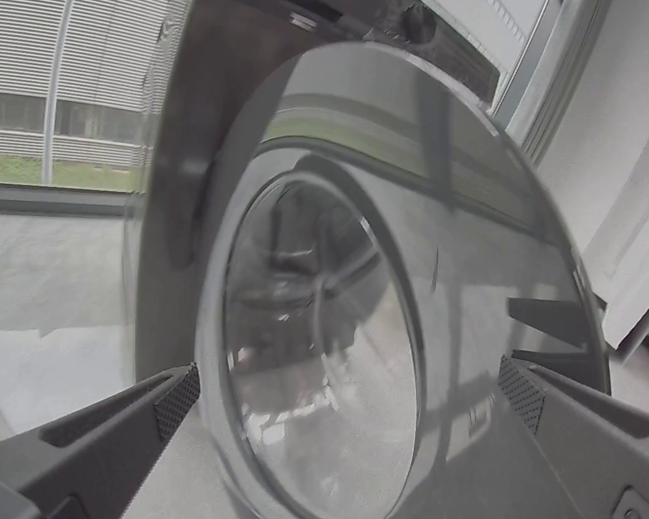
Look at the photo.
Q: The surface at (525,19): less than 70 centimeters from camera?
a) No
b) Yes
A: a)
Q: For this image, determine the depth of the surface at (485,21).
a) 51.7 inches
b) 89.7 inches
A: a)
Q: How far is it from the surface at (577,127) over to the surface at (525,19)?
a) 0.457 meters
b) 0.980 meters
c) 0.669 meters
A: b)
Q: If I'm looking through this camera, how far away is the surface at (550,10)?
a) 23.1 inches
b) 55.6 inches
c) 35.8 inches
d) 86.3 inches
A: b)
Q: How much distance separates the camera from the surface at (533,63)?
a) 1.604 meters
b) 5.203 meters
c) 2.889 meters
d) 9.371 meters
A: a)
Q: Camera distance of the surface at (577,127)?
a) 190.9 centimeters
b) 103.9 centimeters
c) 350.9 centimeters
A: a)
